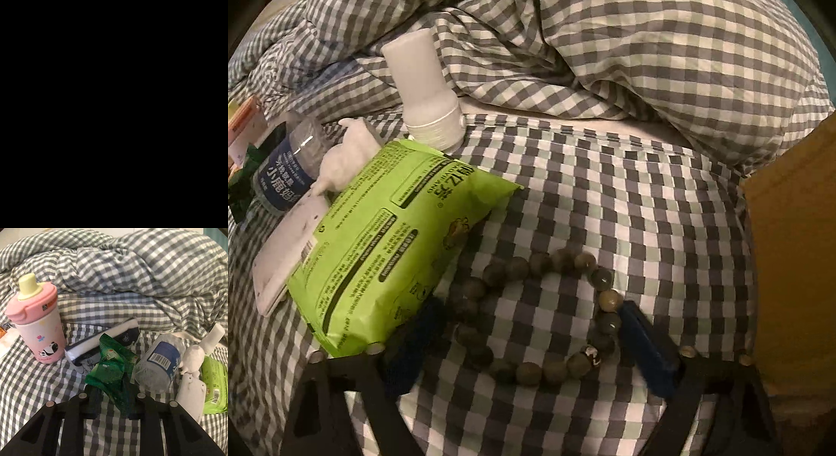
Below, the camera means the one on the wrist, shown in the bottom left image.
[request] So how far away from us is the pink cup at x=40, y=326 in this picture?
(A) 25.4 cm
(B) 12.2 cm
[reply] B
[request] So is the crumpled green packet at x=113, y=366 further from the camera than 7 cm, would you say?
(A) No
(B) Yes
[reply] B
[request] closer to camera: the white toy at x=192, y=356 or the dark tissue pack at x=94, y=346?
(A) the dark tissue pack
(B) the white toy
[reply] A
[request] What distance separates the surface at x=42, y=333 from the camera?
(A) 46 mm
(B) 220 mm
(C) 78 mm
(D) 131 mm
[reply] D
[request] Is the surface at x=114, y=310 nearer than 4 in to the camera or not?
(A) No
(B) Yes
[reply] A
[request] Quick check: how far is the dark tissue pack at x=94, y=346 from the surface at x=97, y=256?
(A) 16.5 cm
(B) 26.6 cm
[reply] A
